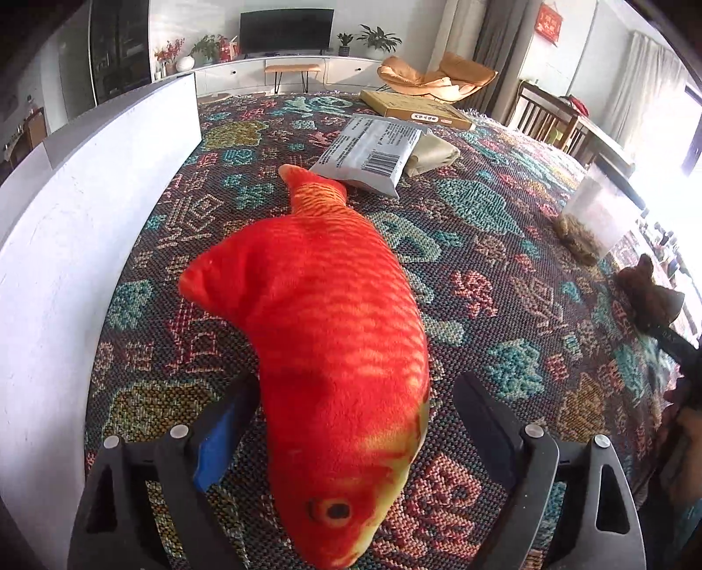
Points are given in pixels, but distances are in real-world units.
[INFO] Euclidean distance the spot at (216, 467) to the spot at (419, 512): 9.5 cm.
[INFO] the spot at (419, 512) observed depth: 9.9 cm.
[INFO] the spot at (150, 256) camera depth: 15.9 cm.
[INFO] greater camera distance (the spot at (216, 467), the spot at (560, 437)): The spot at (560, 437).
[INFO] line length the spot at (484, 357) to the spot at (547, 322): 7.8 cm.
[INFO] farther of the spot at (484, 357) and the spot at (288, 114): The spot at (288, 114).
